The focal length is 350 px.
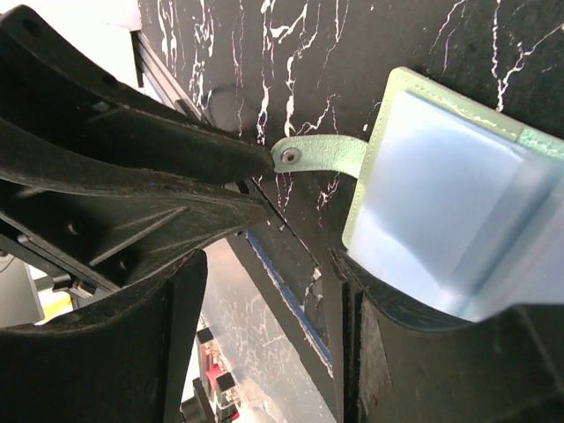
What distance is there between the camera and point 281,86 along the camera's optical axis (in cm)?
23.2

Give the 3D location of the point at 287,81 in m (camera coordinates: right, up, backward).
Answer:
(0.003, 0.086, -0.223)

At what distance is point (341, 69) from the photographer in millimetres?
178

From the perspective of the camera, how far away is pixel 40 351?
4.5 cm

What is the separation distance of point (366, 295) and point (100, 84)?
141 millimetres

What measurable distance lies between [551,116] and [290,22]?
0.151m

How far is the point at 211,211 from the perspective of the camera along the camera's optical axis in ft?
0.474

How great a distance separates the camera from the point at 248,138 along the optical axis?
299mm

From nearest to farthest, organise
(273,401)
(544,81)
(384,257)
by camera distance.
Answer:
(544,81), (384,257), (273,401)

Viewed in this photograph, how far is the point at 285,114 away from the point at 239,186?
11.4 cm

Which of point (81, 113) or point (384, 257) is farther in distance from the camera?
point (384, 257)

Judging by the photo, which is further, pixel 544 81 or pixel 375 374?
pixel 544 81

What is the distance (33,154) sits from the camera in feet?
0.381

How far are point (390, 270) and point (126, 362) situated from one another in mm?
137

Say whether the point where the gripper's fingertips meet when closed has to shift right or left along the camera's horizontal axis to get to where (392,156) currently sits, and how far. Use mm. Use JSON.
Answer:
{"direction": "right", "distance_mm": 57}

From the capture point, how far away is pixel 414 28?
13.7 cm

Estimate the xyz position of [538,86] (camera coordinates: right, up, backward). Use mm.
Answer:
(79, 40, -106)

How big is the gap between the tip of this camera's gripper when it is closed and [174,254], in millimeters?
45

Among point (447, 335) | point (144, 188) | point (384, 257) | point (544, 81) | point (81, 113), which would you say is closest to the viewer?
point (447, 335)

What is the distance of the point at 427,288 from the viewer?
0.517 ft

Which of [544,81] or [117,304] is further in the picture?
[544,81]

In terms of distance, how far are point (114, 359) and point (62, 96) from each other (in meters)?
0.130

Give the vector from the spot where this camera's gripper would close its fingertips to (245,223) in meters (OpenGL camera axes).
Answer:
(-0.008, 0.013, -0.002)

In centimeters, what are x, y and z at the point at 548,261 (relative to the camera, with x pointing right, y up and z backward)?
(8.5, -1.5, -11.0)

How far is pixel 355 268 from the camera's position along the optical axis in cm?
11.4

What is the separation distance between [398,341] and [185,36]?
38.7cm

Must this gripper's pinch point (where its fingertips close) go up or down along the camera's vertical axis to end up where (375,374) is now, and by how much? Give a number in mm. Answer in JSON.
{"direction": "down", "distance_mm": 18}
